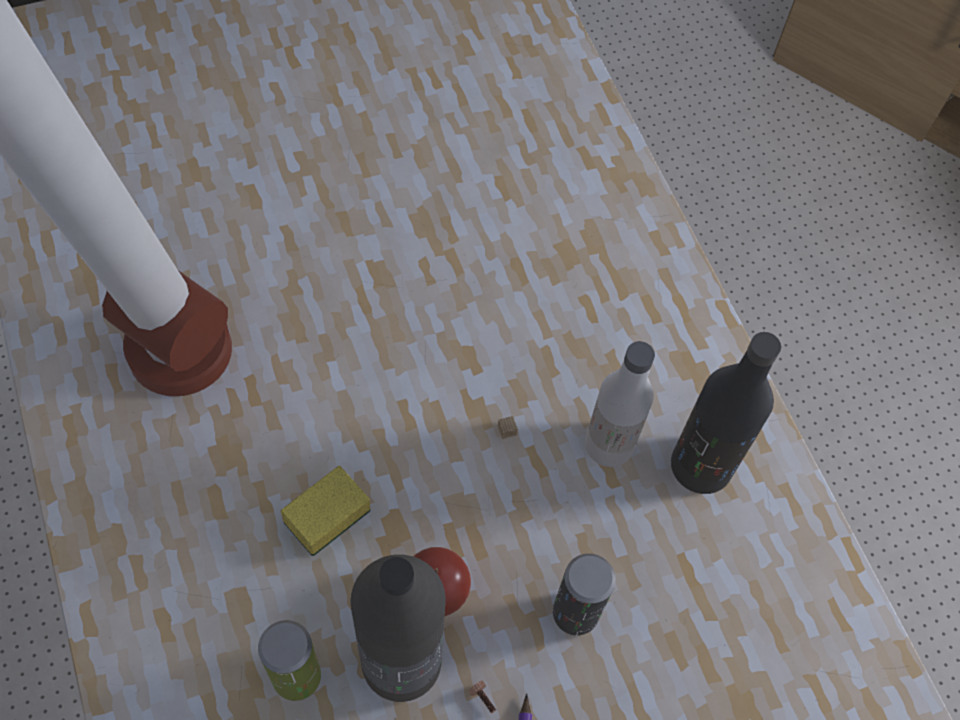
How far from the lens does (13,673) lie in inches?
84.79

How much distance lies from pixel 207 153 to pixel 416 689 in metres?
0.788

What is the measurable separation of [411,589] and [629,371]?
1.156ft

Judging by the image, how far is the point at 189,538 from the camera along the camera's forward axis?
1363 mm

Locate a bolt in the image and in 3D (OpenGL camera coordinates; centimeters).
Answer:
[482, 695], at (0.3, -36.1, -128.2)

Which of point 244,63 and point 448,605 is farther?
point 244,63

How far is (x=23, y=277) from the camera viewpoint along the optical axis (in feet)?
4.969

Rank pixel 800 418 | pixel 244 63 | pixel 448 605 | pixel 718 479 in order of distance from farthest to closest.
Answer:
pixel 800 418, pixel 244 63, pixel 718 479, pixel 448 605

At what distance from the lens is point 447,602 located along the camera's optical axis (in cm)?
128.3

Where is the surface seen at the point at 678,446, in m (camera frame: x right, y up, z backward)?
(0.232, -0.101, -1.391)

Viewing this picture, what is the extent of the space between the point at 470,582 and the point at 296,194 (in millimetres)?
594

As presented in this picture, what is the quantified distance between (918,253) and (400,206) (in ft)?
5.040

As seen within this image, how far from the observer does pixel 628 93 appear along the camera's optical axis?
2.853 m

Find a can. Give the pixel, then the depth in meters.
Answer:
(290,660), 1.170 meters

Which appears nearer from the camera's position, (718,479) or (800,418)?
(718,479)

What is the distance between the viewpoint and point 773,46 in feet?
9.659

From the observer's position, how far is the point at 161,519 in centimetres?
137.2

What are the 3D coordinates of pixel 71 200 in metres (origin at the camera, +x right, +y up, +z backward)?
(-0.367, 0.143, -1.069)

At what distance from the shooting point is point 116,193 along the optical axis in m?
1.119
